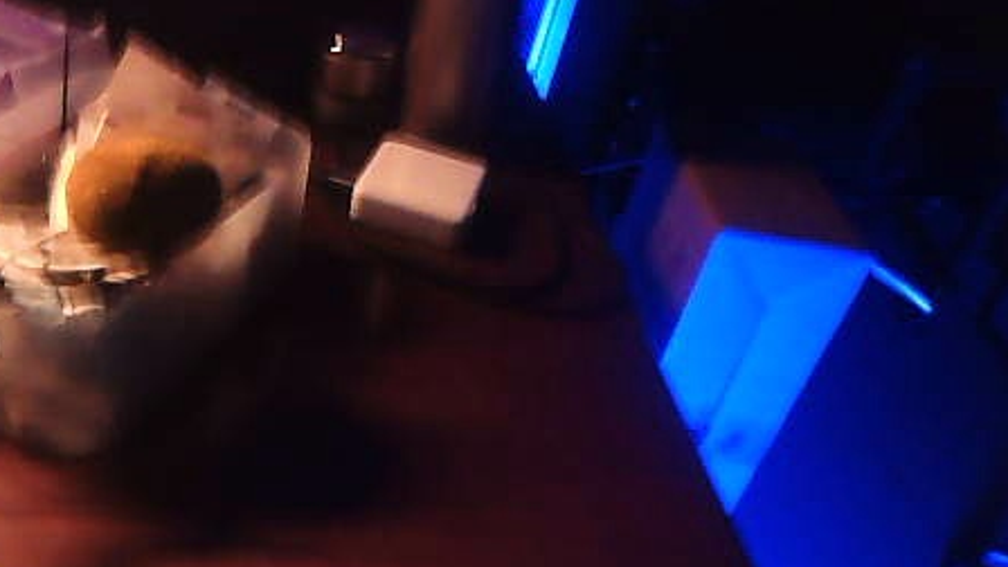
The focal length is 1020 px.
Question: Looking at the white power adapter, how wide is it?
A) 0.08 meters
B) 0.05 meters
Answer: A) 0.08 meters

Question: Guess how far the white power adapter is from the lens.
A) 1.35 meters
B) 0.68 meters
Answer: B) 0.68 meters

